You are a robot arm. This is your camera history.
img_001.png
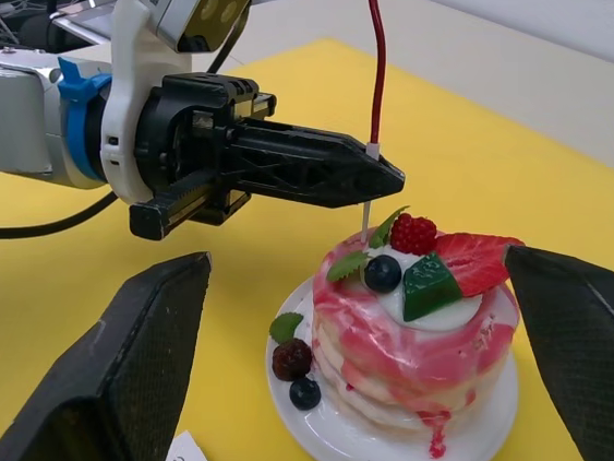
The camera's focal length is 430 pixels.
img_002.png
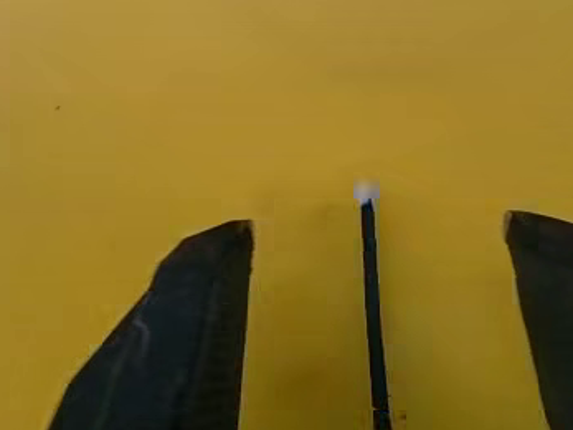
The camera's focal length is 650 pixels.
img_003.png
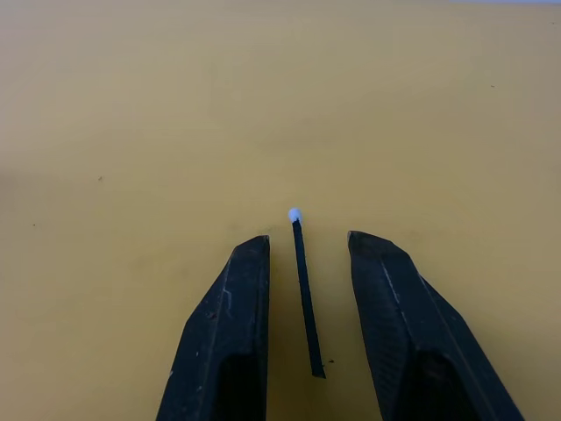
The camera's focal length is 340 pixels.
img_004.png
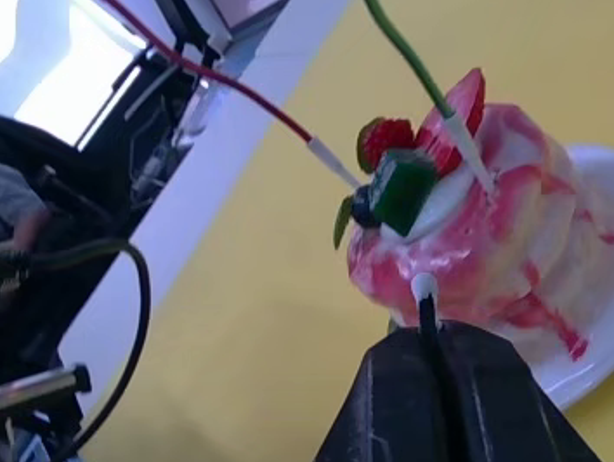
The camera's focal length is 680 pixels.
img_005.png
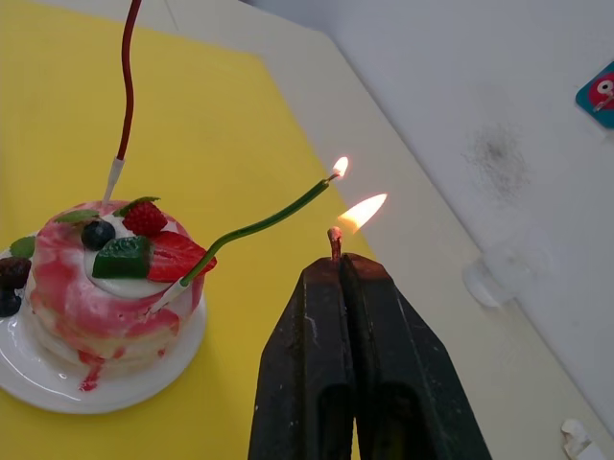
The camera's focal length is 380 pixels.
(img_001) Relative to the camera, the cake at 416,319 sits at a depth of 6.4 in.
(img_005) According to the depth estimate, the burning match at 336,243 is 4.5 in from the camera.
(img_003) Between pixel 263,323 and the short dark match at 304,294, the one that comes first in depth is pixel 263,323.
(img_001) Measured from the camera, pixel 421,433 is 7.2 in away.
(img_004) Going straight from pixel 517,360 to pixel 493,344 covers 0.2 in.
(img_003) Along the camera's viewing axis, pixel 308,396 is 3.1 in out.
